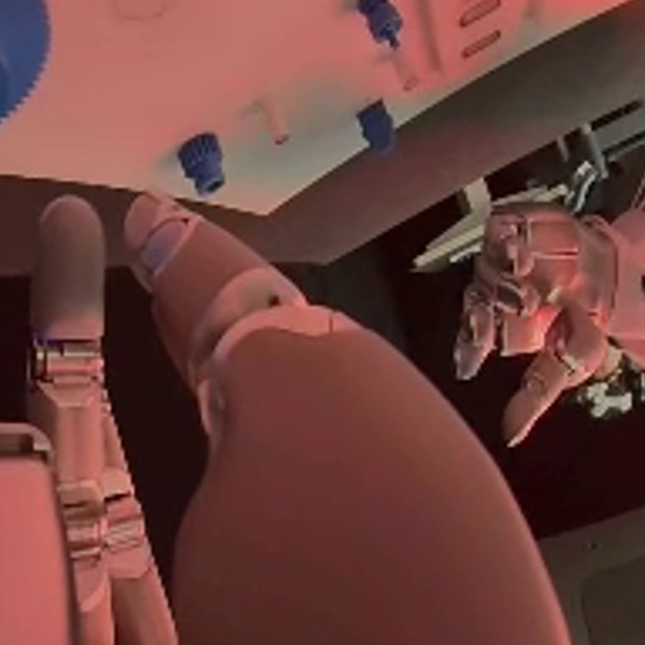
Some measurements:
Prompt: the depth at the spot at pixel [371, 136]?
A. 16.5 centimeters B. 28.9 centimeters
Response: B

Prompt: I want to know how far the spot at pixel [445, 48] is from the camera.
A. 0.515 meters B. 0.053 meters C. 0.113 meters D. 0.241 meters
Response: D

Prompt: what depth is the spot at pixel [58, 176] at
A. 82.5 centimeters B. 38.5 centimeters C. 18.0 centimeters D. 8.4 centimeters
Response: C

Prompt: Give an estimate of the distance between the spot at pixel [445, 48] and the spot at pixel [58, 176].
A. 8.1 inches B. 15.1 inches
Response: A

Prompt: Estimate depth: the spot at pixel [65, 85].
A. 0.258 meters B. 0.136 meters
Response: B

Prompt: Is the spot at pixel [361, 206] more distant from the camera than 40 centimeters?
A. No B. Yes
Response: B

